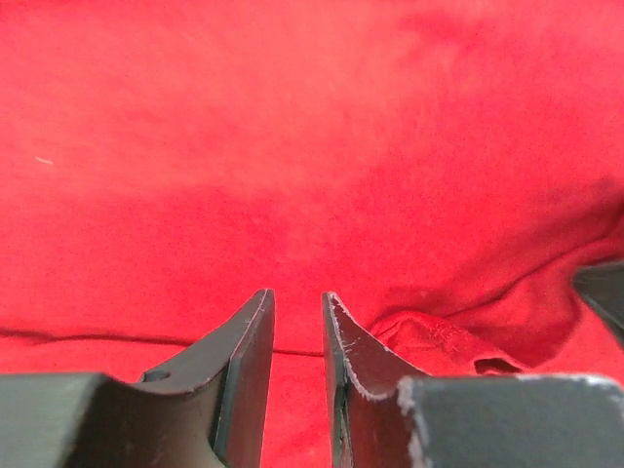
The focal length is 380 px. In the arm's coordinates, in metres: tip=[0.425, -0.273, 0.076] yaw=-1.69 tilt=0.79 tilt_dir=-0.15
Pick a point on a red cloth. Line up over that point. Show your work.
Red cloth: pixel (412, 158)
Where the gripper would land: (297, 275)
Error right in the image ≈ 0.062 m
Error up in the image ≈ 0.064 m
Image right, in the arm's axes = (cos(yaw), sin(yaw)) = (cos(-1.69), sin(-1.69)) = (-0.119, -0.993)
Image up, in the arm's axes = (-sin(yaw), cos(yaw)) = (0.993, -0.119)
Move = error right × image right + error up × image up = 0.062 × (-0.119, -0.993) + 0.064 × (0.993, -0.119) = (0.056, -0.069) m
Goal = tip + move = (0.425, -0.273) + (0.056, -0.069) = (0.481, -0.342) m
Length of the move = √(0.056² + (-0.069)²) = 0.089 m
Lined up before the move (within 0.02 m)? 0.089 ≥ 0.02, so no
